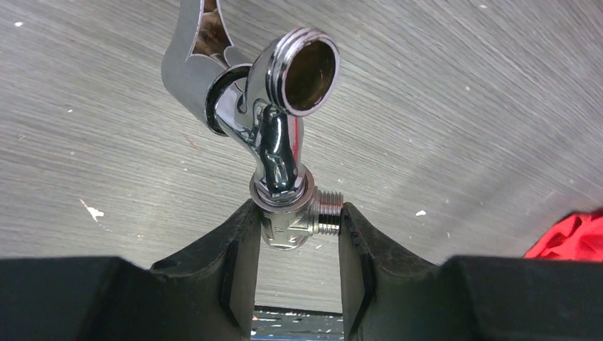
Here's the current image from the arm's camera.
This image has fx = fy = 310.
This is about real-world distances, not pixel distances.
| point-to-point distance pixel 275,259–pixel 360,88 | 18.6 cm |
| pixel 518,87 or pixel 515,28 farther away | pixel 518,87 |
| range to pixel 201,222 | 25.0 cm |
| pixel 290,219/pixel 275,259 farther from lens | pixel 275,259 |
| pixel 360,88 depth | 20.0 cm |
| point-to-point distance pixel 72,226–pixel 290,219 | 19.3 cm |
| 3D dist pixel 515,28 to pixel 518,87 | 5.0 cm |
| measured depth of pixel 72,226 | 22.5 cm |
